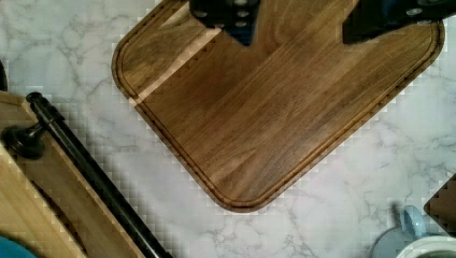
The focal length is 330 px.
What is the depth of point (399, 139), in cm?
44.3
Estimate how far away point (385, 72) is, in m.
0.441
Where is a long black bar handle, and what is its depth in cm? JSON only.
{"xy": [46, 112], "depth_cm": 40.0}
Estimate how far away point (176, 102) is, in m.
0.464
